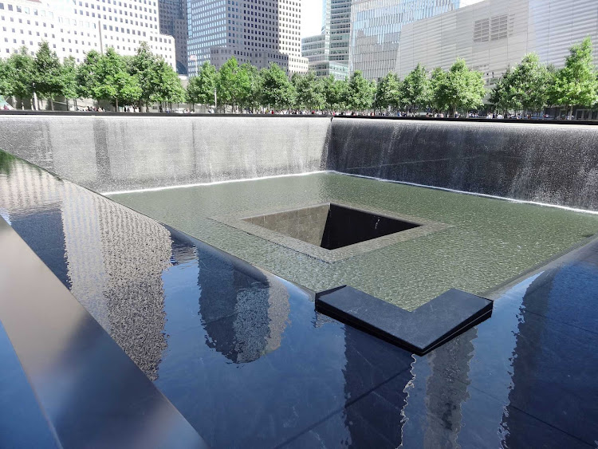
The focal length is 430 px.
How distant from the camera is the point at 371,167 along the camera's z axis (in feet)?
48.6

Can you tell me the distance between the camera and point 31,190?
4570 millimetres

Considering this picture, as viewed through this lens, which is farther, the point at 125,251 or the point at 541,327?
the point at 125,251

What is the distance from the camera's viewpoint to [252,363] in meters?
2.11

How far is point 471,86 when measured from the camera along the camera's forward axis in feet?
110

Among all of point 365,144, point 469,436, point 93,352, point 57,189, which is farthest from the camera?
point 365,144

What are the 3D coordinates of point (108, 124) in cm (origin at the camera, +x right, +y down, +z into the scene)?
(-508, -269, 1157)

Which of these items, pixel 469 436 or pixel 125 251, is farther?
pixel 125 251

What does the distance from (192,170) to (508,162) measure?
8.80 meters

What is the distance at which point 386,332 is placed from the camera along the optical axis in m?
2.40

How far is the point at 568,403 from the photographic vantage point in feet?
6.45

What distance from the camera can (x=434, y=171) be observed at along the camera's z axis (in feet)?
42.6

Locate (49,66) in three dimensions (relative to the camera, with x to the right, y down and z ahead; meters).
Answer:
(-20.07, -12.72, 34.88)

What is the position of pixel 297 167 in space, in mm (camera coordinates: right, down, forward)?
(-72, -2053, 15695)

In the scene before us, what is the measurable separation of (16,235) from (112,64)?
3739cm

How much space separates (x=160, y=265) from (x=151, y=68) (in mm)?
36037

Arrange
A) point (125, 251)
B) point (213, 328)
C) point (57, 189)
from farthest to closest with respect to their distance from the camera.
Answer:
point (57, 189) → point (125, 251) → point (213, 328)

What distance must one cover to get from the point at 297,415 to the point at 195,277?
1.64 m

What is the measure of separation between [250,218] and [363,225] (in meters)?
2.38

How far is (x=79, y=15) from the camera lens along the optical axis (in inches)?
3083

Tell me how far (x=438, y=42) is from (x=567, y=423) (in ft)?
220

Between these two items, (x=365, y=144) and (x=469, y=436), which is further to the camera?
(x=365, y=144)

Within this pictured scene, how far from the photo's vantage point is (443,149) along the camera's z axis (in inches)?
503
